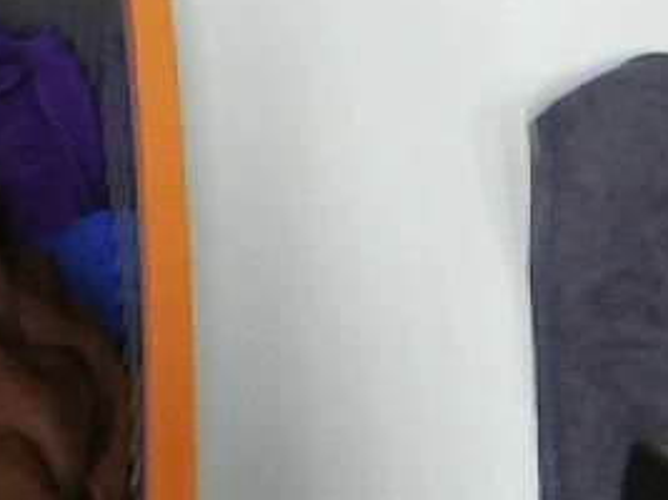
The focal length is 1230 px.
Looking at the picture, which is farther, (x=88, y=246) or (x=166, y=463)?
(x=88, y=246)

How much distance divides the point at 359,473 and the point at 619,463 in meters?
0.095

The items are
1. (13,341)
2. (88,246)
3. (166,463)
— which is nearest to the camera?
(166,463)

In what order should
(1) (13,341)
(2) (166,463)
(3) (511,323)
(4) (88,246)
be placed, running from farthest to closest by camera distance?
(3) (511,323) → (4) (88,246) → (1) (13,341) → (2) (166,463)

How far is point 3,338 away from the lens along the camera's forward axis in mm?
348

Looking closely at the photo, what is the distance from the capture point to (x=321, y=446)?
1.462ft

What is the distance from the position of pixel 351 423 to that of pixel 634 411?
0.105 m

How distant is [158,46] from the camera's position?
27.1 cm

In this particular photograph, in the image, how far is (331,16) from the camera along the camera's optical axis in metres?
0.490

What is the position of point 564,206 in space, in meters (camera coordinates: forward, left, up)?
(0.481, -0.088, 0.017)

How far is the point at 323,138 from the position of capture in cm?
47.7

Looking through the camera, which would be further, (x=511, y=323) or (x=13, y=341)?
(x=511, y=323)

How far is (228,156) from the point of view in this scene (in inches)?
18.41

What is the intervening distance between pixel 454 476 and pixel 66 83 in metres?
0.196

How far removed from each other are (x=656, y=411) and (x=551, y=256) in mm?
68

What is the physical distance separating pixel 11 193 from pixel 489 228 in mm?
182

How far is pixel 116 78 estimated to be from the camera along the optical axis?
33.0cm

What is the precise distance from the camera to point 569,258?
18.82 inches

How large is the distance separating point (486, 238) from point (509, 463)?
84 mm

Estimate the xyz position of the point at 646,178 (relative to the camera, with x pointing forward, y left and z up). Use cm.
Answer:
(49.2, -12.1, 2.8)

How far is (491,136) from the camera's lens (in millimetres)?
489

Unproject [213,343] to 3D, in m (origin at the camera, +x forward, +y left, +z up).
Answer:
(0.448, 0.044, -0.034)

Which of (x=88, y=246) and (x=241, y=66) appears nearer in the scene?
(x=88, y=246)
